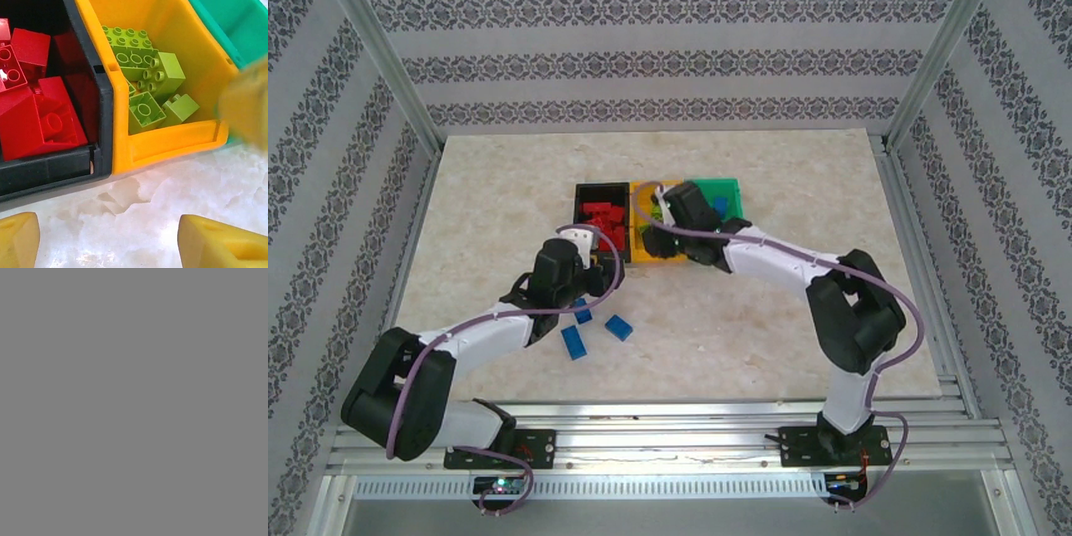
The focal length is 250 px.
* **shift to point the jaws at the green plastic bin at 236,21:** right 16.4 centimeters, up 6.7 centimeters
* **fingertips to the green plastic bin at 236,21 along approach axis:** 27.9 centimeters
